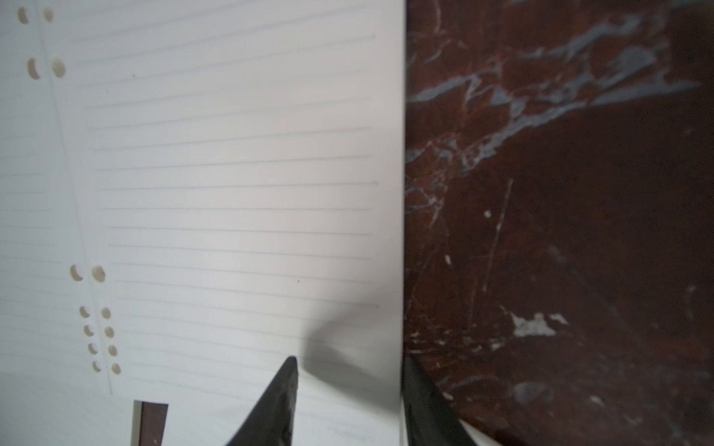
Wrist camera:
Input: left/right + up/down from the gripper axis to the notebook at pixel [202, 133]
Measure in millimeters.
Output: left: 56 millimeters, then up: 74 millimeters
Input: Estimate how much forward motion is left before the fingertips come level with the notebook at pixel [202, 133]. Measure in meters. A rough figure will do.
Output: 0.03 meters
